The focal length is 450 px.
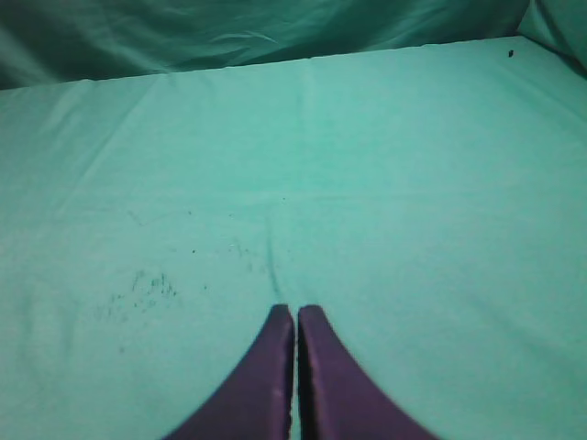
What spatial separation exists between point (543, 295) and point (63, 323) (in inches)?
12.60

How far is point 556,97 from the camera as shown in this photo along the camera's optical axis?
1.580 feet

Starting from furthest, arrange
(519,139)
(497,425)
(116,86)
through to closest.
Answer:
(116,86) → (519,139) → (497,425)

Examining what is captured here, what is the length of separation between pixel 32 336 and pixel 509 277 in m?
0.33

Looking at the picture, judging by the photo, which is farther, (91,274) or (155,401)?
(91,274)

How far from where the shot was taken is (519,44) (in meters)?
0.61

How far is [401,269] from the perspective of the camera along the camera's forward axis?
0.32 m

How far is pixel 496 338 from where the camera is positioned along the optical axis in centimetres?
26.4

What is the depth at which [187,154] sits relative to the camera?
49.2 cm

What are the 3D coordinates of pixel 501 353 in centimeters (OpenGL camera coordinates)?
(11.6, -8.5, -25.7)

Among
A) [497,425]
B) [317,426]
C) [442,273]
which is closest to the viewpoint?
[317,426]

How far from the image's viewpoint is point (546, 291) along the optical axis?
28.6 centimetres

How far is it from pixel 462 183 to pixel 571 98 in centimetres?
19.6

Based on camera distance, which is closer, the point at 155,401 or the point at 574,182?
the point at 155,401

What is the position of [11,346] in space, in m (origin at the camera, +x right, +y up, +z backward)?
(-0.192, -0.096, -0.307)

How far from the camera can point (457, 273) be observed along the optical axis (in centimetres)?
30.8

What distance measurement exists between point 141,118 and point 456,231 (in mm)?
424

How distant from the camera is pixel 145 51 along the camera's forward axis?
0.75 m

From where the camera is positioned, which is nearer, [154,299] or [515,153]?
[154,299]

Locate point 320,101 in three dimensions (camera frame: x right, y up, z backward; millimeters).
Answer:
(31, 126, -555)

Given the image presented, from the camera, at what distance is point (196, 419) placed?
0.07 metres

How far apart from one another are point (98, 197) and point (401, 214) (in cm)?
29.2

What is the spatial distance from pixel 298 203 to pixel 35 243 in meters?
0.23
